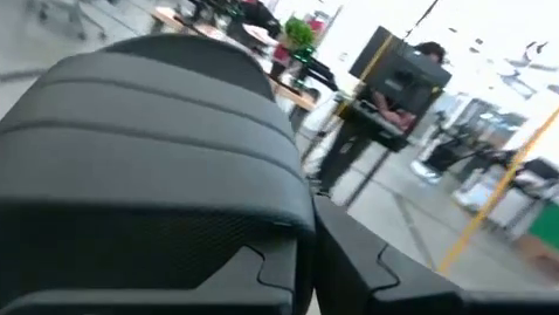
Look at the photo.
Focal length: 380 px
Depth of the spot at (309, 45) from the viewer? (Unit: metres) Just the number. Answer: 2.557
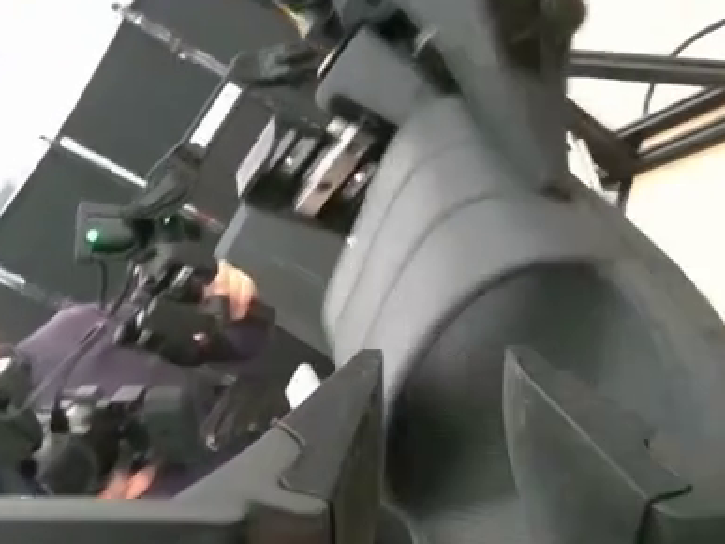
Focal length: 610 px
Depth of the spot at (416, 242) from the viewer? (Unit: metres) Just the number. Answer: 0.147
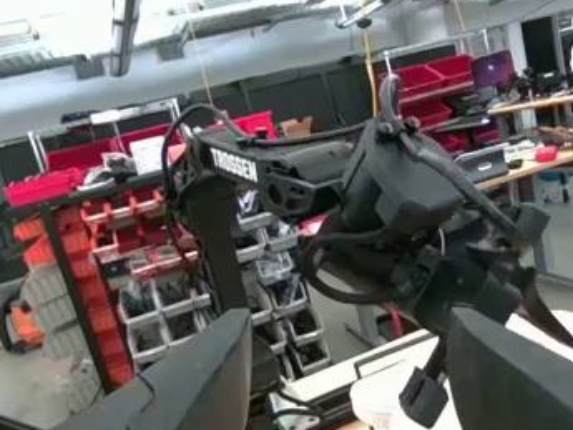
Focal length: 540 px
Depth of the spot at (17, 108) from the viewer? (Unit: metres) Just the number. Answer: 4.833
